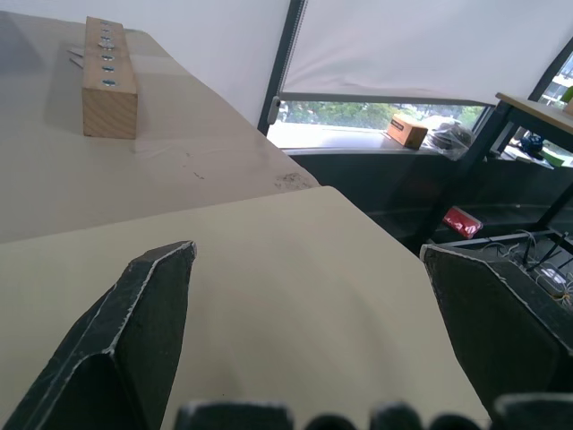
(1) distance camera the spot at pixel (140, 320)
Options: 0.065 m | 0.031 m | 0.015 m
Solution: 0.065 m
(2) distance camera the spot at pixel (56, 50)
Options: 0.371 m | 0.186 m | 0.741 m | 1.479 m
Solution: 0.371 m
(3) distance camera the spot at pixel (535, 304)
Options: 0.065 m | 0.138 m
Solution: 0.065 m
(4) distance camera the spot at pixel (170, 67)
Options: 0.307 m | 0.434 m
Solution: 0.434 m
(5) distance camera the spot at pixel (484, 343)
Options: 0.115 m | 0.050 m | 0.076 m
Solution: 0.076 m
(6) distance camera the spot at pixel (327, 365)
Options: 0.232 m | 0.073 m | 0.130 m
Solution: 0.130 m
